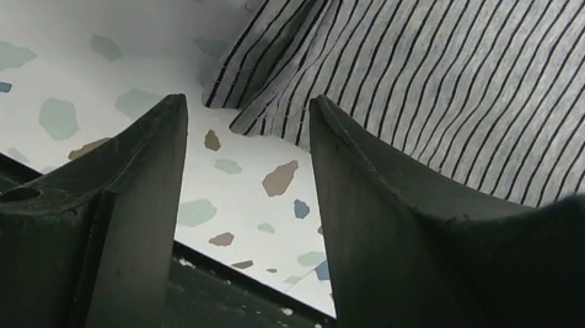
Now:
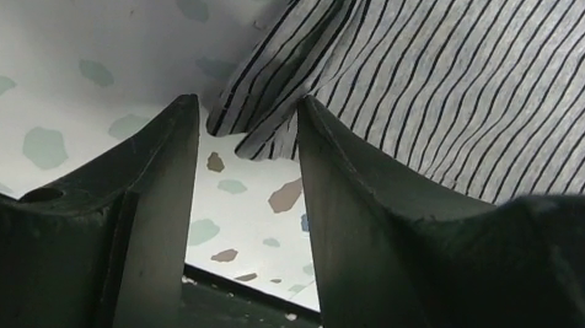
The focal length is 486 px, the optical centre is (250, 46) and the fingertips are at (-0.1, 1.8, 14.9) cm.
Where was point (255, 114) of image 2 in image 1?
[247, 90]
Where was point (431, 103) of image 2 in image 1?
[411, 87]
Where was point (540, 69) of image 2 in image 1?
[513, 57]
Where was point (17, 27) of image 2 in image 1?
[40, 3]
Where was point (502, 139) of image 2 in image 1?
[482, 127]
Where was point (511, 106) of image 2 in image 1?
[488, 93]
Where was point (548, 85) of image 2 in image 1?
[522, 73]
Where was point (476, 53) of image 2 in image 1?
[450, 39]
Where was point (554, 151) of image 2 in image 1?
[534, 140]
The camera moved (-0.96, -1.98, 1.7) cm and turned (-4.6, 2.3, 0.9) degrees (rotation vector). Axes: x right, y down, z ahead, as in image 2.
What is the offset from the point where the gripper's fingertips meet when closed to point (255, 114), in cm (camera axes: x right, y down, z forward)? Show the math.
Same point in image 1: (247, 90)
Lens distortion: small
Corrected for the turn = (247, 90) rotated by (4.6, -2.3, -0.9) degrees = (228, 51)
Parallax in y = 51 − 114 = -63 px
Pixels from centre = 51 − 46 = 5 px
Depth = (focal length × move down − pixels from centre × move ahead) / parallax = (486 × (-1.98) − 5 × 1.7) / (-63) = (-962.28 − 8.5) / (-63) = -970.78 / (-63) = 15.4 cm
Right of the camera = (x − centre x) × depth / focal length = (255 − 250) × 15.4 / 486 = 0.2 cm
Down from the camera = (y − centre y) × depth / focal length = (114 − 46) × 15.4 / 486 = 2.2 cm
Offset = (right, down, depth) − fingertips = (0.2, 2.2, 15.4) − (-0.1, 1.8, 14.9) = (0.3, 0.4, 0.5) cm
Between the fingers? yes
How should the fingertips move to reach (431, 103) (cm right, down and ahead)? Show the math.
Same point in image 1: (411, 87)
Lens distortion: small
Corrected for the turn = (411, 87) rotated by (4.6, -2.3, -0.9) degrees = (389, 45)
Parallax in y = 45 − 103 = -58 px
Pixels from centre = 45 − 46 = -1 px
Depth = (focal length × move down − pixels from centre × move ahead) / parallax = (486 × (-1.98) − (-1) × 1.7) / (-58) = (-962.28 − (-1.7)) / (-58) = -960.58 / (-58) = 16.6 cm
Right of the camera = (x − centre x) × depth / focal length = (431 − 250) × 16.6 / 486 = 6.2 cm
Down from the camera = (y − centre y) × depth / focal length = (103 − 46) × 16.6 / 486 = 1.9 cm
Offset = (right, down, depth) − fingertips = (6.2, 1.9, 16.6) − (-0.1, 1.8, 14.9) = (6.3, 0.1, 1.7) cm
Between the fingers? no
